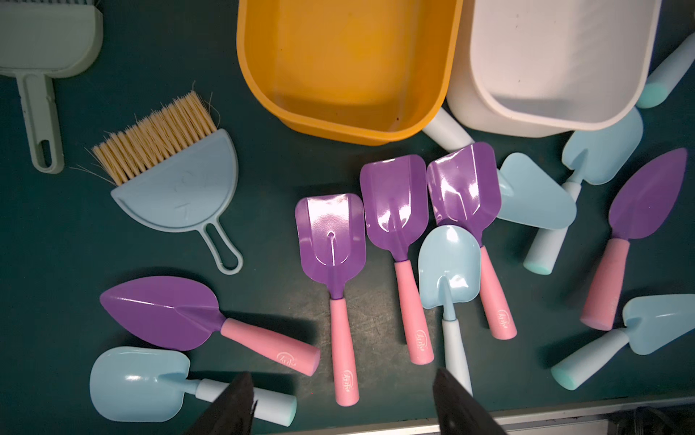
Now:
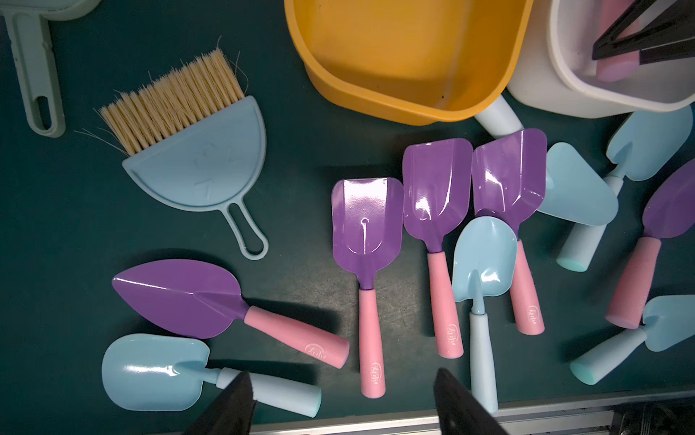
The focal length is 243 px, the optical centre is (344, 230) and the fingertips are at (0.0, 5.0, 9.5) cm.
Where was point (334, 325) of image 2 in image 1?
[309, 335]
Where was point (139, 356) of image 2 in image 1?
[125, 369]
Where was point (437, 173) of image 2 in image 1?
[396, 187]
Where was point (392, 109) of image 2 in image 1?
[346, 135]
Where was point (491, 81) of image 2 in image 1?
[429, 103]
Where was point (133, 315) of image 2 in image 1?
[120, 330]
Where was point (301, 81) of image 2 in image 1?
[267, 114]
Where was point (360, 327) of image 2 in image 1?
[332, 336]
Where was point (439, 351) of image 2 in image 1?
[411, 357]
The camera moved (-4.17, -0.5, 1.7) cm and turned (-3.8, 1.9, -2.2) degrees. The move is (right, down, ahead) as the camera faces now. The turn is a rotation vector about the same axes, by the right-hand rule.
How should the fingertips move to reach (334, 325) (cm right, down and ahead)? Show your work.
Match in image 1: (309, 335)
Lens distortion: small
Corrected for the turn = (309, 335) rotated by (3.8, -1.9, 2.2) degrees = (298, 315)
Parallax in x = 298 - 334 = -36 px
Pixels from centre = 298 - 344 = -46 px
Depth = (focal length * move right - pixels from centre * move ahead) / parallax = (243 * (-4.17) - (-46) * 1.7) / (-36) = (-1013.31 - (-78.2)) / (-36) = -935.11 / (-36) = 26.0 cm
Right of the camera: about -1.0 cm
Down from the camera: about 9.5 cm
Offset = (right, down, depth) - fingertips = (-1.0, 9.5, 26.0) - (0.0, 5.0, 9.5) = (-1.0, 4.5, 16.5) cm
Between the fingers? no
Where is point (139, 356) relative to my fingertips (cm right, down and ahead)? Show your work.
Match in image 1: (125, 369)
Lens distortion: small
Corrected for the turn = (125, 369) rotated by (3.8, -1.9, 2.2) degrees = (113, 344)
Parallax in x = 113 - 139 = -26 px
Pixels from centre = 113 - 344 = -231 px
Depth = (focal length * move right - pixels from centre * move ahead) / parallax = (243 * (-4.17) - (-231) * 1.7) / (-26) = (-1013.31 - (-392.7)) / (-26) = -620.61 / (-26) = 23.9 cm
Right of the camera: about -20.2 cm
Down from the camera: about 11.6 cm
Offset = (right, down, depth) - fingertips = (-20.2, 11.6, 23.9) - (0.0, 5.0, 9.5) = (-20.2, 6.6, 14.4) cm
Between the fingers? no
